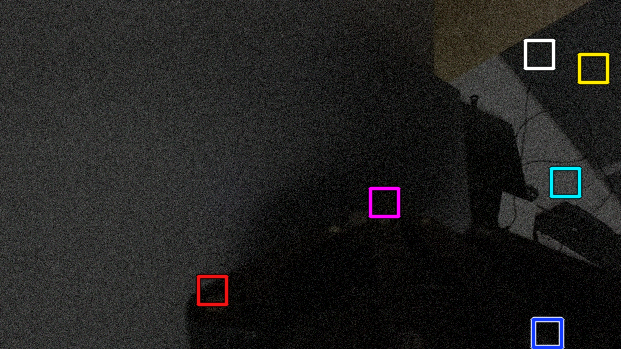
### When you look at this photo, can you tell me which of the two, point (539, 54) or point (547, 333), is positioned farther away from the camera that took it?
point (539, 54)

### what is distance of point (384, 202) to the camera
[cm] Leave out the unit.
14.5

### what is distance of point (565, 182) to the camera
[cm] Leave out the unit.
107.2

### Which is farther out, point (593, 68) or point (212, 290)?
point (593, 68)

